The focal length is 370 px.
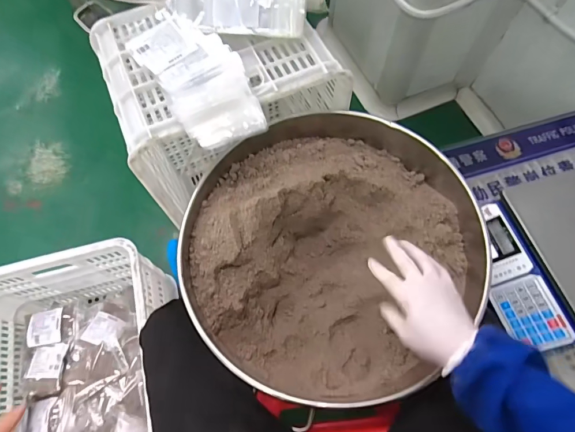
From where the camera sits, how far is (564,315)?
2.136 ft

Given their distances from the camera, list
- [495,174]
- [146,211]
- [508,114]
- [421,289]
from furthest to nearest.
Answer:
[508,114] > [146,211] > [495,174] > [421,289]

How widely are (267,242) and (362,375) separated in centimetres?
32.3

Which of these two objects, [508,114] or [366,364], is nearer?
[366,364]

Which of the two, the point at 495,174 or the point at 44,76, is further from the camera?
the point at 44,76

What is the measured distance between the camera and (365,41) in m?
1.362

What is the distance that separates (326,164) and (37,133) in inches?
46.64

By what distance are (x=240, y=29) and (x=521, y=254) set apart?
26.55 inches

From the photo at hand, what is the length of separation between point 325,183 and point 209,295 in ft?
0.932

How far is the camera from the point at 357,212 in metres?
0.725

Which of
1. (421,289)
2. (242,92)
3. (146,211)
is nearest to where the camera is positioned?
(421,289)

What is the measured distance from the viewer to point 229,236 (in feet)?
2.028

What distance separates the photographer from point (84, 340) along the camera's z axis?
93.8 cm

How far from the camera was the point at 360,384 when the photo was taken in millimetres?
688

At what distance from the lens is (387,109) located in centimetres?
136.7

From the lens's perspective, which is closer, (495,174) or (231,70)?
(231,70)

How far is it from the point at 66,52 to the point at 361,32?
1483mm

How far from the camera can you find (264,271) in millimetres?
669

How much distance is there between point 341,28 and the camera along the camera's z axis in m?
1.506

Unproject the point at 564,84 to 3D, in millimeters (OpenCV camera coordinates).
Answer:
(835, -397, 1105)

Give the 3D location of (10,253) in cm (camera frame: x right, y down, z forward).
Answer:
(-93.8, 12.8, 124.3)

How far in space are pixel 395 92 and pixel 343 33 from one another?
15.63 inches

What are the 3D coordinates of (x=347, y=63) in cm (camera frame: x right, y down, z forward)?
(24.8, -62.9, 151.0)
